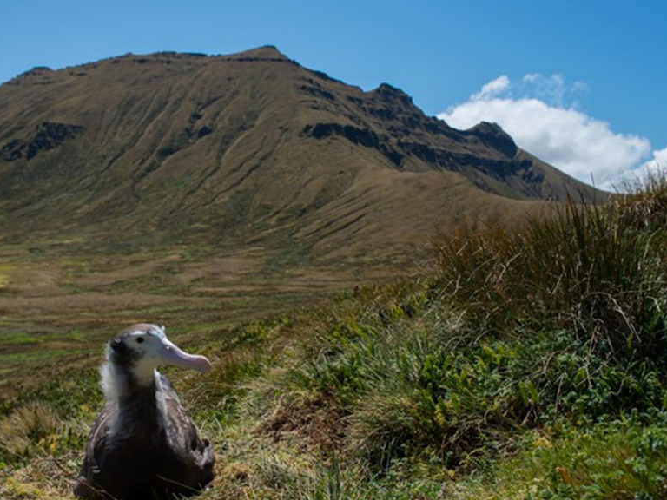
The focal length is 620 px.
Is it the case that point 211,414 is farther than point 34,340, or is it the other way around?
point 34,340

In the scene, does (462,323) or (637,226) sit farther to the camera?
(637,226)

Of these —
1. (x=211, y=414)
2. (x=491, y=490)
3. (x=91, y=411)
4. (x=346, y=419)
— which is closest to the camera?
(x=491, y=490)

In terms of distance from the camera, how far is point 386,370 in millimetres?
6032

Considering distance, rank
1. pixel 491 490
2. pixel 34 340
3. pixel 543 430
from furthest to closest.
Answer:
pixel 34 340
pixel 543 430
pixel 491 490

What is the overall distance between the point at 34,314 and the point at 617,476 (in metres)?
82.6

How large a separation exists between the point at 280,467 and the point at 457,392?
1.62 meters

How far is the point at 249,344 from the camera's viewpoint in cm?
1258

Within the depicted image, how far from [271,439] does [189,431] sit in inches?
37.9

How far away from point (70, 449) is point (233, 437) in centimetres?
191

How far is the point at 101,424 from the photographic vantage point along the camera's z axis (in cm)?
520

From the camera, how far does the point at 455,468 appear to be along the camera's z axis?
15.6ft

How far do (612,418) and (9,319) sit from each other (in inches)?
3085

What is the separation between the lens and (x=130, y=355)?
4.76 m

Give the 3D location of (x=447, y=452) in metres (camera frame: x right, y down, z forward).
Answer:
(0.89, 1.58, 4.84)

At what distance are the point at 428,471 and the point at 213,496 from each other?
66.0 inches

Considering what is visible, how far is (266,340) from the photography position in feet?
38.6

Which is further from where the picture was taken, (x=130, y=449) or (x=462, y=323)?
(x=462, y=323)

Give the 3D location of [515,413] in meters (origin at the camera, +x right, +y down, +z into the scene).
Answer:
(1.46, 1.32, 5.02)

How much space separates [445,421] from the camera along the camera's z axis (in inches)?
199

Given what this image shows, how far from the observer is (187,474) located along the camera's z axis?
4883 mm

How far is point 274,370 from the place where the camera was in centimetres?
758

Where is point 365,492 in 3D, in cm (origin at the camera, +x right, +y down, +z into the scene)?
(22, 166, 423)
